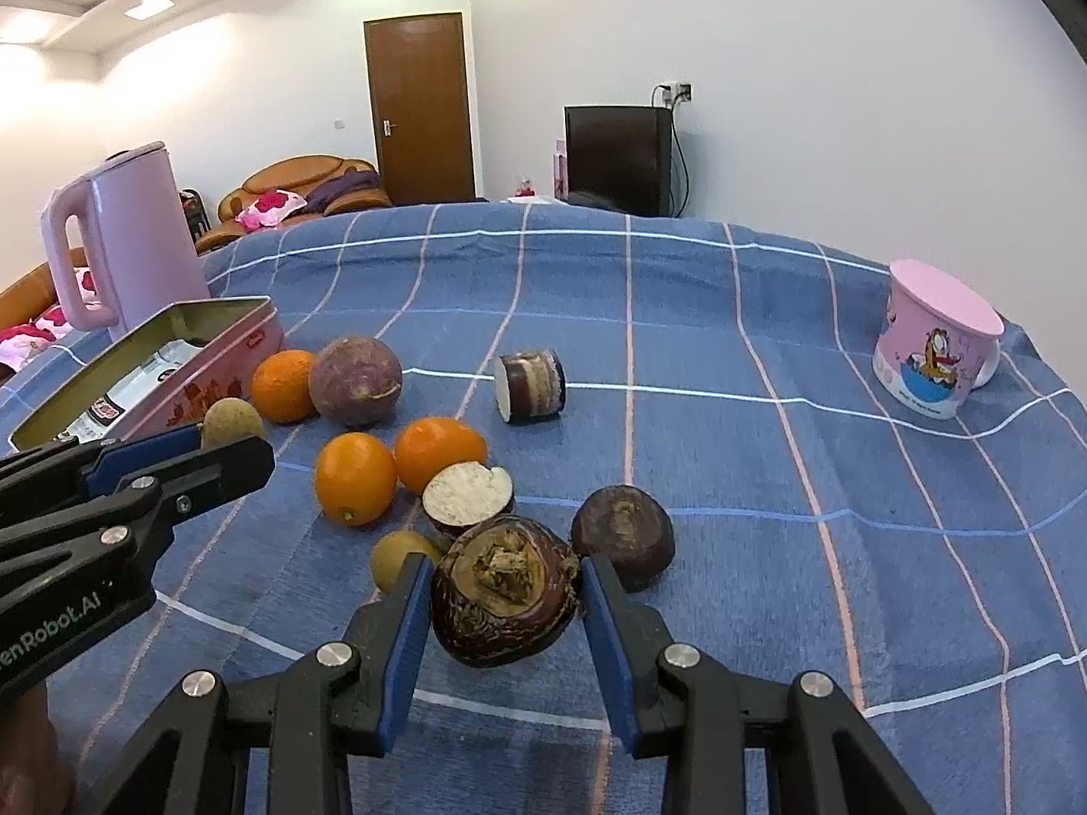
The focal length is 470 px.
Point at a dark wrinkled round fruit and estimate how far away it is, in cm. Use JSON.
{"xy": [504, 591], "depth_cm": 10.5}
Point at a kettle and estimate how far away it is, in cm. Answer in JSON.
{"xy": [150, 270], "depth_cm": 35.8}
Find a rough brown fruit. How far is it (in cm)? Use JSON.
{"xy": [356, 373], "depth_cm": 21.6}
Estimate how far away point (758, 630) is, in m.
0.135
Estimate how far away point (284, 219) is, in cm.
273.1
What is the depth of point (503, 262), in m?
0.364
